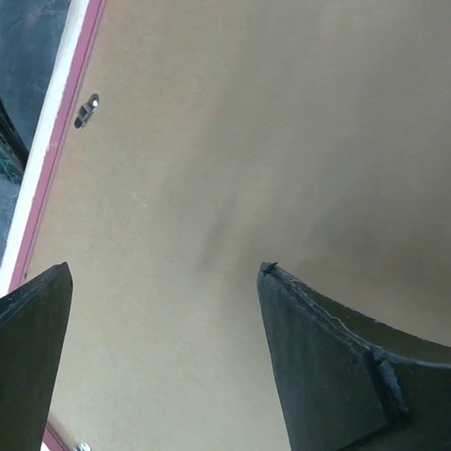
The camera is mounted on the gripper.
Do we move right or left to line up with the hardboard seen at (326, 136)?
right
Estimate the camera's range to the hardboard.
~0.160m
